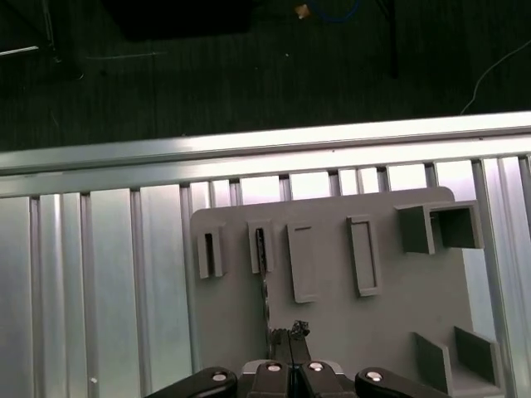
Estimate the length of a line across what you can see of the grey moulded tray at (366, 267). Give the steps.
True size: about 21.1 cm
Edges: (194, 316), (467, 291)
Size in pixels = sqrt((467 - 194)^2 + (316 - 291)^2) = 274 px
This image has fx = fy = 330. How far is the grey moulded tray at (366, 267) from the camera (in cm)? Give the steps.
Depth = focal length * true size / size in pixels = 330 * 21.1 / 274 = 25.4 cm
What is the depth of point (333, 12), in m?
1.12
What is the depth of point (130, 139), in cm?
107.1
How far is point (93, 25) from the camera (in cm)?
110.1
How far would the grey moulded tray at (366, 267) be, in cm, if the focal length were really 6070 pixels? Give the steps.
Depth = focal length * true size / size in pixels = 6070 * 21.1 / 274 = 467.4 cm
